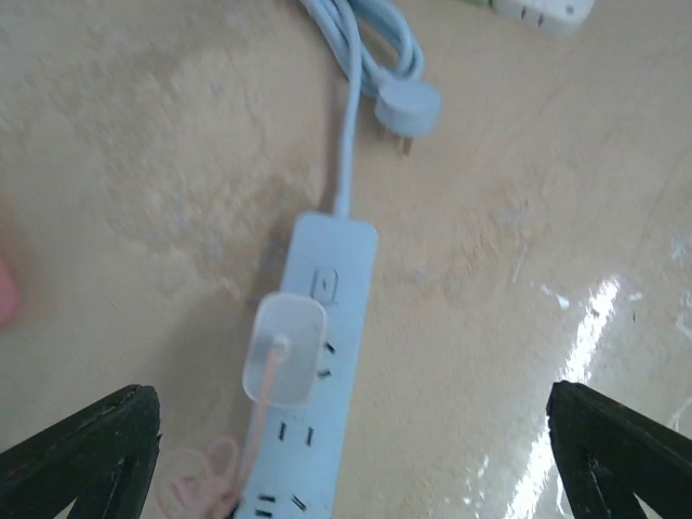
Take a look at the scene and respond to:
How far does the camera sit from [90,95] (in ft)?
0.882

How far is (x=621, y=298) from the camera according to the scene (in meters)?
0.245

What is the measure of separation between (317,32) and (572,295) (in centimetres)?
23.7

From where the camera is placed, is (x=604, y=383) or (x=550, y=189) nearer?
(x=604, y=383)

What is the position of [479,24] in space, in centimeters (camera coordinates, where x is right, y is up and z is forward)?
(9.3, 16.7, 29.5)

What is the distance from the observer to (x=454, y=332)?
0.776 feet

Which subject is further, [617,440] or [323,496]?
[323,496]

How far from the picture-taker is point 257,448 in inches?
7.46

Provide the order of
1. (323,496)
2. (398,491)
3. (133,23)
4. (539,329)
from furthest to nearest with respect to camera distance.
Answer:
(133,23), (539,329), (398,491), (323,496)

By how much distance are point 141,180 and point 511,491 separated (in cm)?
27.2

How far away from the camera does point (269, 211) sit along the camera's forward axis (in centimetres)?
25.2

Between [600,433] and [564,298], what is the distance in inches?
7.31

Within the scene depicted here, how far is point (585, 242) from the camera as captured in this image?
9.98 inches

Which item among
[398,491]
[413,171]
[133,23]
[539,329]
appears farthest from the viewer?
[133,23]

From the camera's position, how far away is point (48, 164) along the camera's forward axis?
0.255 m

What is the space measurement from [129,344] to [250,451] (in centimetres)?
9.6

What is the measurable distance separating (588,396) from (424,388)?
0.151 m

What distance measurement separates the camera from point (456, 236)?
252 mm

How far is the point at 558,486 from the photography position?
217 millimetres

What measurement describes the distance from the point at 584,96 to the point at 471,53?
81 millimetres

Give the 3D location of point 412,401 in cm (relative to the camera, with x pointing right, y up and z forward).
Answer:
(3.5, -7.5, 22.6)

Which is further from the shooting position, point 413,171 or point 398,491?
point 413,171

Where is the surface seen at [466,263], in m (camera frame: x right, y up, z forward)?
(0.070, -0.001, 0.248)
